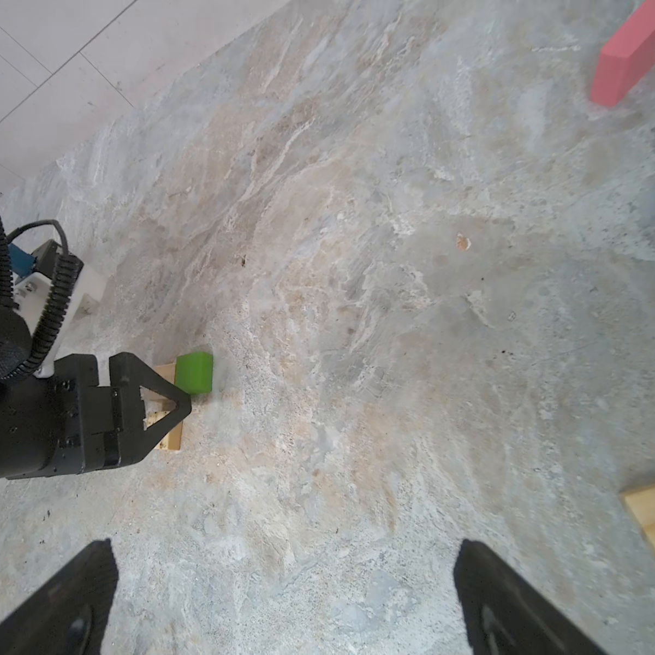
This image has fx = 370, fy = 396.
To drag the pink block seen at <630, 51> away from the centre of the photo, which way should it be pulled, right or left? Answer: right
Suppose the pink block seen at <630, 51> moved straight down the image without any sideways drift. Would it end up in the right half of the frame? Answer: yes
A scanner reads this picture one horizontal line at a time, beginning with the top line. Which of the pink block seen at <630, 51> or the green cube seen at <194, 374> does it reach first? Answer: the pink block
